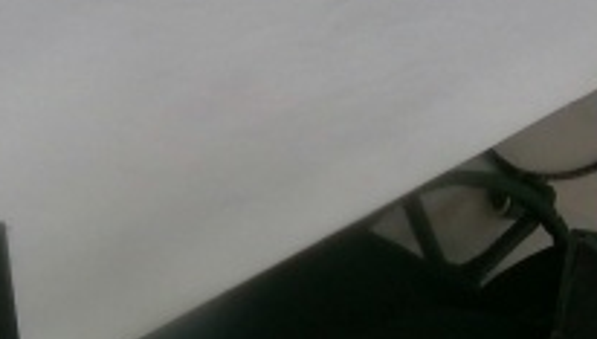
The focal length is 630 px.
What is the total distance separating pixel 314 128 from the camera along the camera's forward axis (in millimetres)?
174

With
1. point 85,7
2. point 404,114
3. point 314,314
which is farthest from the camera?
point 314,314

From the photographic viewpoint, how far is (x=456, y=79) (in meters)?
0.179

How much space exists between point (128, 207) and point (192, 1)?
0.057 m

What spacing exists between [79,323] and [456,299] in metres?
0.181

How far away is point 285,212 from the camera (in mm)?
176

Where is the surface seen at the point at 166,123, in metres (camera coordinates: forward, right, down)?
(0.166, -0.035, -0.012)

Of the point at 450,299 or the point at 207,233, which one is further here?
the point at 450,299

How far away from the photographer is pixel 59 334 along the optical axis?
0.170m

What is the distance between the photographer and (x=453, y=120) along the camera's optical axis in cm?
18.0

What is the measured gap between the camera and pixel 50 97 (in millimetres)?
159

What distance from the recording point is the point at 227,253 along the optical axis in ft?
0.575

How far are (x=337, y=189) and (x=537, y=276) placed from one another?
0.166 metres

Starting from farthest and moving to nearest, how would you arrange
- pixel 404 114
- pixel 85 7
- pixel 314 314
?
pixel 314 314 → pixel 404 114 → pixel 85 7

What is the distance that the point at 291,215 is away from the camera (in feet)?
0.580

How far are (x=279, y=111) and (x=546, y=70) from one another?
0.074 meters

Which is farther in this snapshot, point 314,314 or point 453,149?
point 314,314

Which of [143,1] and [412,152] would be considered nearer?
[143,1]

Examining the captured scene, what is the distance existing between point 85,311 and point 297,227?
65 millimetres

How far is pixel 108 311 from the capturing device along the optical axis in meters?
0.172

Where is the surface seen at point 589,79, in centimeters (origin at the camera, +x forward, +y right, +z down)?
(18.6, 7.9, -2.4)

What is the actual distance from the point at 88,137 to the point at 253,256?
0.056 meters

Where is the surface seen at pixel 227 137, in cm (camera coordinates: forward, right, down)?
(17.0, -2.0, -0.8)
